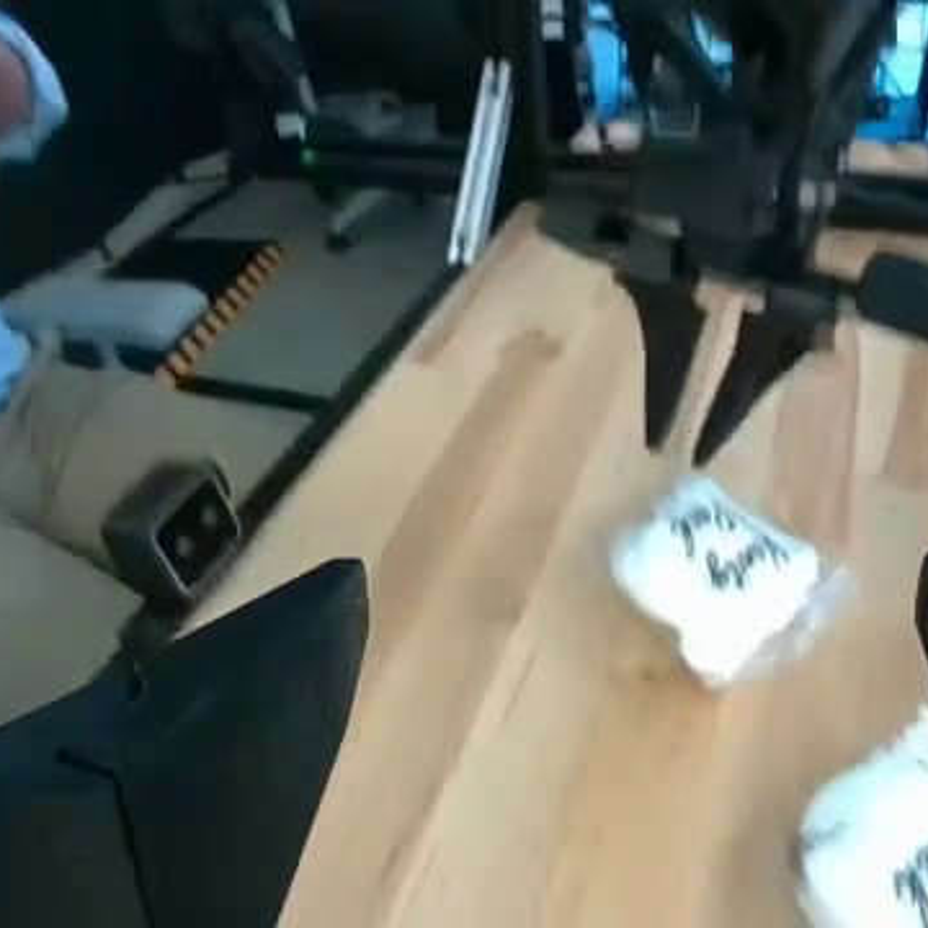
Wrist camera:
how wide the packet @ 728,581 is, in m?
Approx. 0.088 m
